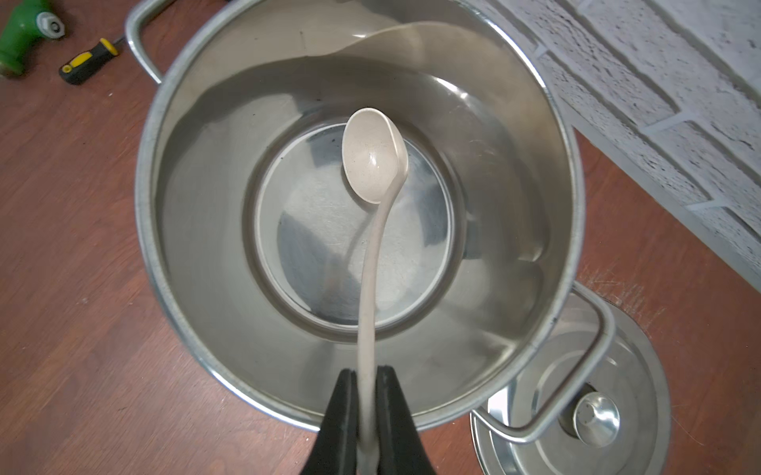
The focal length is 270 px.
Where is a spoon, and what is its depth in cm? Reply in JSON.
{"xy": [373, 151], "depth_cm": 25.8}
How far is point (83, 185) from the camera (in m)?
0.293
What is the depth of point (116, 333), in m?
0.283
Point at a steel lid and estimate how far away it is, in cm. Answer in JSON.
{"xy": [627, 380], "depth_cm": 33.1}
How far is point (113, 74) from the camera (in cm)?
30.7
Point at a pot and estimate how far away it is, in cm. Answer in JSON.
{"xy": [252, 216], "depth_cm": 30.0}
